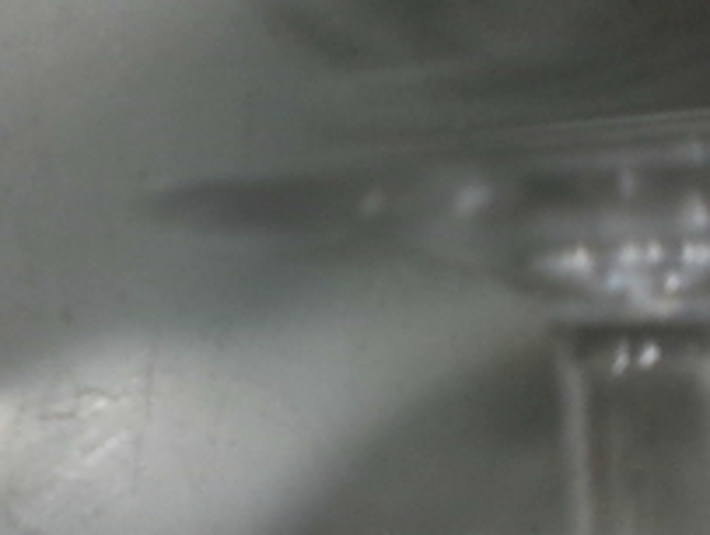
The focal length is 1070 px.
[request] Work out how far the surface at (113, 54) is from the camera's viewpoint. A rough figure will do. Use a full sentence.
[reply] The camera sees the surface at (113, 54) at a depth of 11cm.
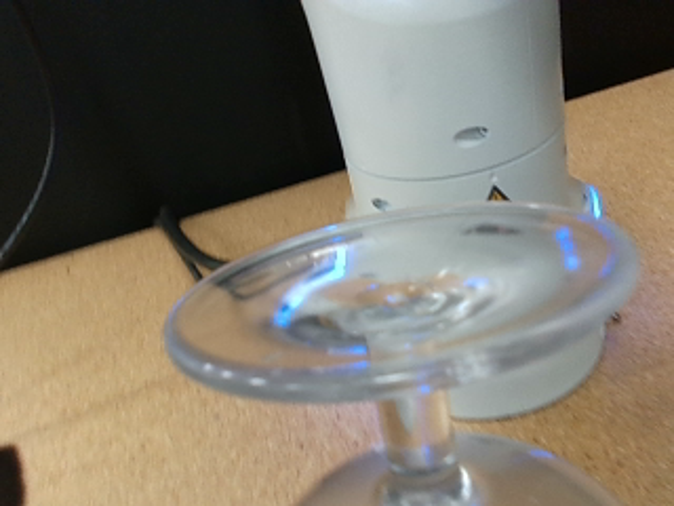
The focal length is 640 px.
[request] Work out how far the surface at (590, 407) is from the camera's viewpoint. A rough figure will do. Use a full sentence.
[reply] The camera sees the surface at (590, 407) at a depth of 34cm.
